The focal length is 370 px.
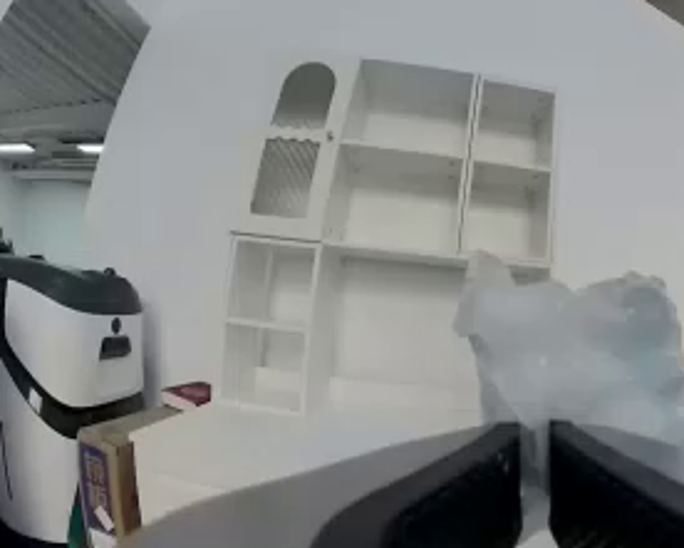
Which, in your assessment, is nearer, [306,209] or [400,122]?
[306,209]

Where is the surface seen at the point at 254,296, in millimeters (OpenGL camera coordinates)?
(-293, -74, -1346)

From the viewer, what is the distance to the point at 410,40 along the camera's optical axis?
1445mm

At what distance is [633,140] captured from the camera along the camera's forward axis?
3.688ft

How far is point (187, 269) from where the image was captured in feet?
5.289

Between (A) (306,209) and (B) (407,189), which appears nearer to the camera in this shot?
(A) (306,209)

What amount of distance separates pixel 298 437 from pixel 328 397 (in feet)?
1.243

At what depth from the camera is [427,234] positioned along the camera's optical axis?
131.6 centimetres

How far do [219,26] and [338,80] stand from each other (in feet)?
3.278

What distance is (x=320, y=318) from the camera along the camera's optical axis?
1199 mm

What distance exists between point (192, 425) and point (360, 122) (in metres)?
1.067

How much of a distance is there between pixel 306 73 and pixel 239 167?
519mm

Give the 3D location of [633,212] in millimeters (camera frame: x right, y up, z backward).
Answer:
(1077, 236, -1106)

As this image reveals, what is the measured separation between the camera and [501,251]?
1246 millimetres

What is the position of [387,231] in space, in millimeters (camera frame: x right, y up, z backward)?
(156, 149, -1354)

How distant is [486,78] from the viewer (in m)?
1.082

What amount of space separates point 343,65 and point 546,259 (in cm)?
91.1

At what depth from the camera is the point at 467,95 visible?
48.16 inches

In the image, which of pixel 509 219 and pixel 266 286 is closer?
pixel 509 219

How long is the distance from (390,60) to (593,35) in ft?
3.247

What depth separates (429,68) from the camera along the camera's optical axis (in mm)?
1131
